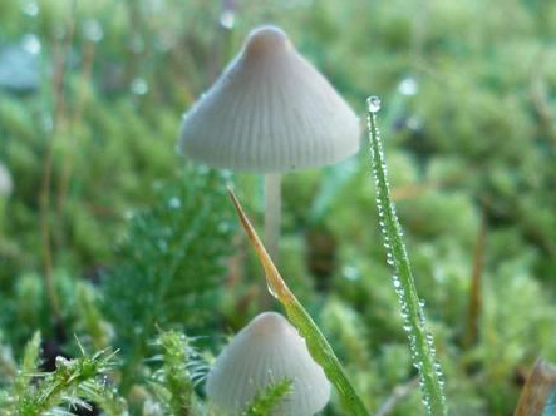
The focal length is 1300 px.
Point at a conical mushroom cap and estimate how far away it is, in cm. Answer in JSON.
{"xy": [269, 113], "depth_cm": 12.4}
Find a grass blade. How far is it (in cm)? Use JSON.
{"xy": [416, 331], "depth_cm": 10.4}
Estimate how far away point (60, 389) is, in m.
0.105
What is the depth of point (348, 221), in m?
0.180
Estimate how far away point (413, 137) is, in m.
0.216
